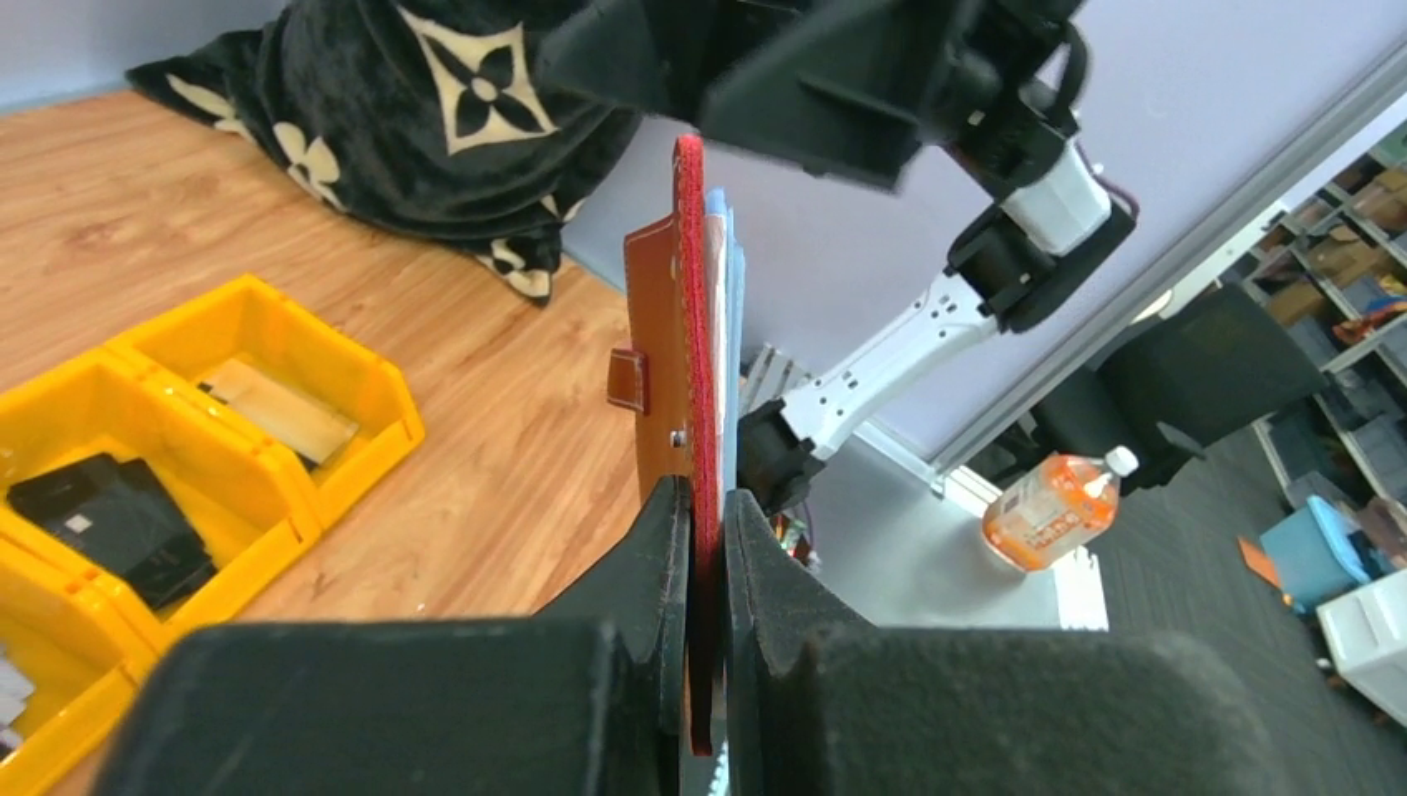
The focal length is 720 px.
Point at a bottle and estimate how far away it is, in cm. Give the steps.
Position in the image: (1052, 513)
Opposite edges: (998, 555), (1130, 452)
Span in pixels = sqrt((1130 - 998)**2 + (555 - 452)**2) = 167 px
Actual span ~ 20.5 cm
Distance from the camera = focal length * actual span / span in pixels = 720 * 20.5 / 167 = 88.4 cm
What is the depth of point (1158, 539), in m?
3.056
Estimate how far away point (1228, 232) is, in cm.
73.2
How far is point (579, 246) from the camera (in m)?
0.950
